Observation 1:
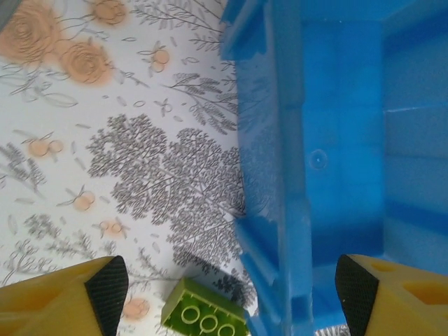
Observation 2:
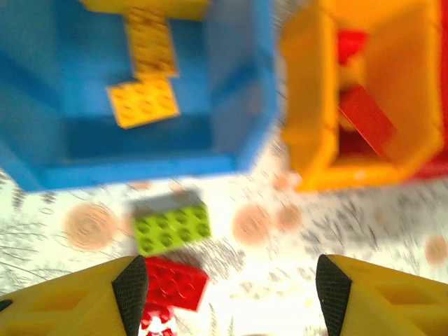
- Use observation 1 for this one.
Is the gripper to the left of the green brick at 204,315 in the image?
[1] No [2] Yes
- 1
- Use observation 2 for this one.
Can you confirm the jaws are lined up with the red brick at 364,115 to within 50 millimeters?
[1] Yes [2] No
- 2
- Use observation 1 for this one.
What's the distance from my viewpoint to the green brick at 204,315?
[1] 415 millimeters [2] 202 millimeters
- 2
